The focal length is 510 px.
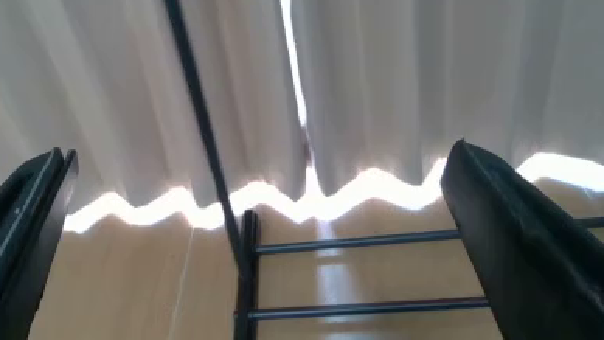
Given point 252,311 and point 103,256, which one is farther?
point 103,256

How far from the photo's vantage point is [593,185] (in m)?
1.156

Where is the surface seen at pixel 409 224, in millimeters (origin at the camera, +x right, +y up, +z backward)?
(222, -116, -1134)

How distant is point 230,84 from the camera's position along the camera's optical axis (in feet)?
3.500

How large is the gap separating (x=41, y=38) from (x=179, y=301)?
61.6 centimetres

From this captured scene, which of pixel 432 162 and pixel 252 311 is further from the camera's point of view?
pixel 432 162

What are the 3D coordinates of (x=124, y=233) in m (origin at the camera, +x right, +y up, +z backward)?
(-0.434, -0.155, -1.199)

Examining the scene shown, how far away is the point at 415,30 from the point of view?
3.135 ft

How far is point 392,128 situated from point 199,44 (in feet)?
1.420

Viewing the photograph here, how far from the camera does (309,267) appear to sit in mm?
1067

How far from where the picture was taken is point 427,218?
44.85 inches

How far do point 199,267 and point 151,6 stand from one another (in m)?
0.548

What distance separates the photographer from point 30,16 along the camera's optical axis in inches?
37.48

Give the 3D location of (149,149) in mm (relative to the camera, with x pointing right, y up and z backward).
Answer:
(-357, 49, -1158)

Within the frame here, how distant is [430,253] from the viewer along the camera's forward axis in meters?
1.064

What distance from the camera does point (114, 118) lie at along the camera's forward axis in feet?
3.572

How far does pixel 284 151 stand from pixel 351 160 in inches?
6.00

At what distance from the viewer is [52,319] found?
103.2cm

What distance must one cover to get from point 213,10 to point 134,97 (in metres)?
0.261

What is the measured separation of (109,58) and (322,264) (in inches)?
23.96
